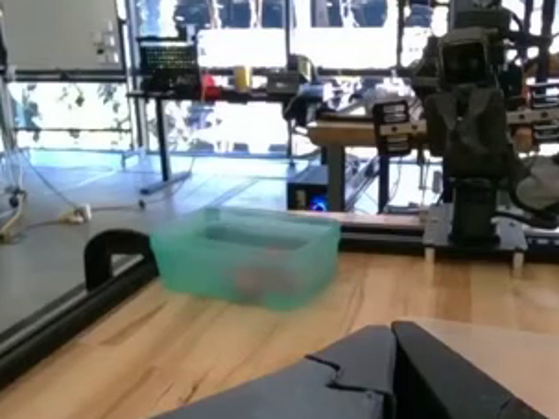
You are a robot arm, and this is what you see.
What's nearer the camera in this picture, pixel (473, 261) or pixel (83, 102)?
=> Pixel (473, 261).
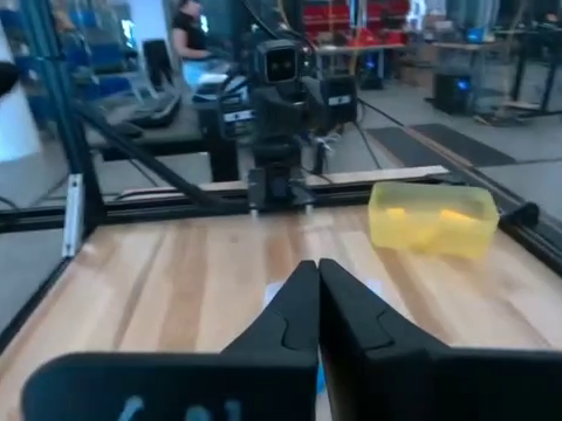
What's nearer the camera in this picture, pixel (280, 257) or pixel (43, 240)?
=> Pixel (280, 257).
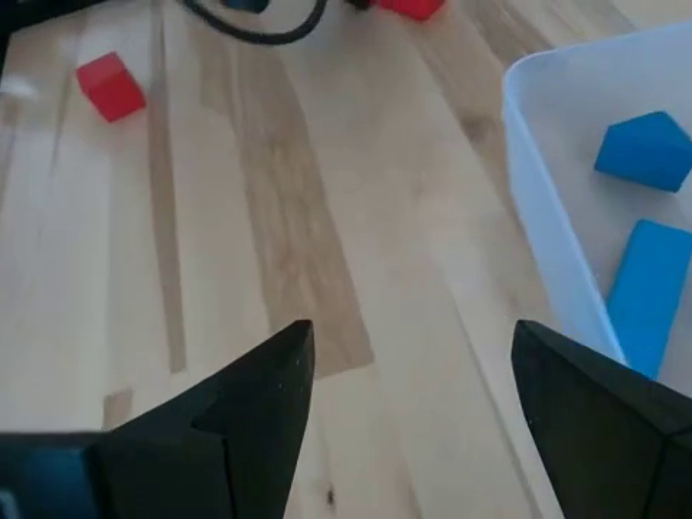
What's nearer the camera in this picture, pixel (384, 268) or pixel (603, 379)?
=> Pixel (603, 379).
